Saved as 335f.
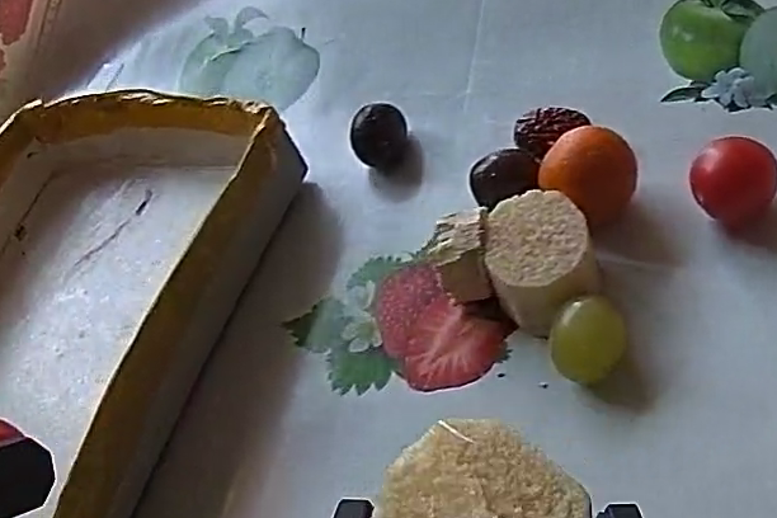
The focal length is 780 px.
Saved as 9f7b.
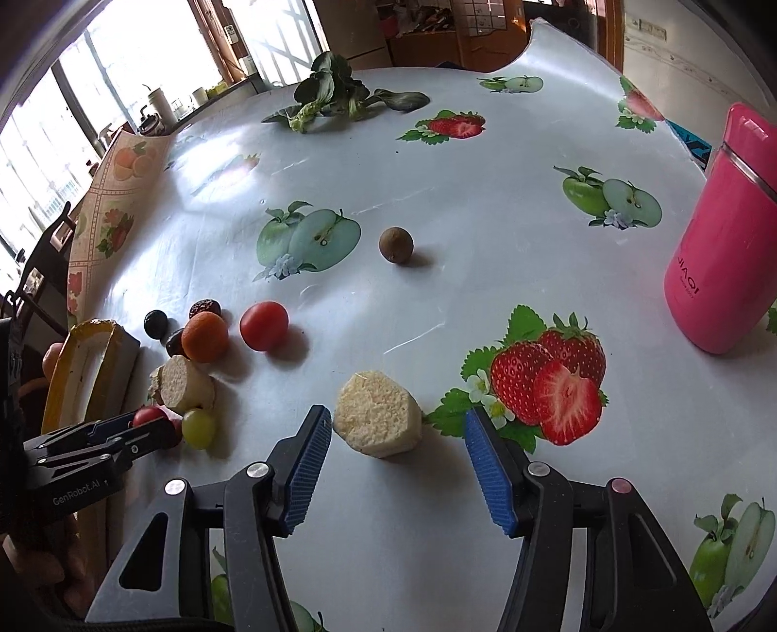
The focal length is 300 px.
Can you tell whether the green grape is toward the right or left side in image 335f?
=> Right.
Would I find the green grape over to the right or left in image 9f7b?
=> Left.
